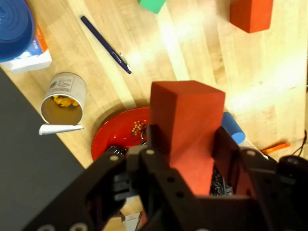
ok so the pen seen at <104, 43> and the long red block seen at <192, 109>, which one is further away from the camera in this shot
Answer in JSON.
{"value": "pen"}
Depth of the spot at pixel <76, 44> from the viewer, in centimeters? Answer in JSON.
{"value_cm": 44.1}
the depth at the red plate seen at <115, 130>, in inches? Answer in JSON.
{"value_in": 21.9}
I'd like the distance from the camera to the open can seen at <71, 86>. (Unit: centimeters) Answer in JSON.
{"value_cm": 43.1}
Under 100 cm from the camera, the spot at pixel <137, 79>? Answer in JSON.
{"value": true}
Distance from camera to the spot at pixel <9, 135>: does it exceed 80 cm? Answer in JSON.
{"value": true}
